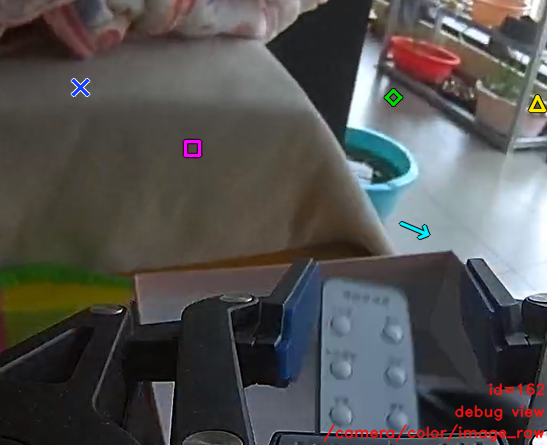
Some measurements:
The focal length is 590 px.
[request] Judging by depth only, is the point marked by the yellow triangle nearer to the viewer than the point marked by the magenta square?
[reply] No
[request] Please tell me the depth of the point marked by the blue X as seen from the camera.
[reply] 0.37 m
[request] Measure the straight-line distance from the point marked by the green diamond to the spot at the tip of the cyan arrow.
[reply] 1.07 m
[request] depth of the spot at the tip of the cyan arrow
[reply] 1.56 m
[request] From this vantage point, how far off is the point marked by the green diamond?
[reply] 2.46 m
